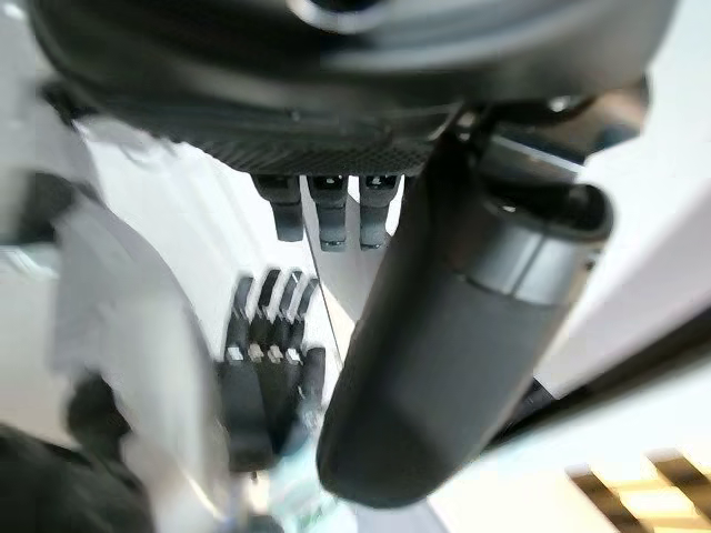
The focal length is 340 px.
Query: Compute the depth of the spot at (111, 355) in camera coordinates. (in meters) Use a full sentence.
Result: The camera is separated from the spot at (111, 355) by 0.247m.
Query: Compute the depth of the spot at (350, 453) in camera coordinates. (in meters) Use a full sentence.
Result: The camera is separated from the spot at (350, 453) by 0.084m.
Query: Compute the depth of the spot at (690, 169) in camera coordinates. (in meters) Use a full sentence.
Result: The camera is separated from the spot at (690, 169) by 0.189m.
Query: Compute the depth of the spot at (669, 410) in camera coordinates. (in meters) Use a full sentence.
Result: The camera is separated from the spot at (669, 410) by 0.227m.
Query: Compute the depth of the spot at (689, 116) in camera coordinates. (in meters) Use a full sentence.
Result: The camera is separated from the spot at (689, 116) by 0.183m.
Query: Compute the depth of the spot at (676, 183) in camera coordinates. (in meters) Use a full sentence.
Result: The camera is separated from the spot at (676, 183) by 0.195m.
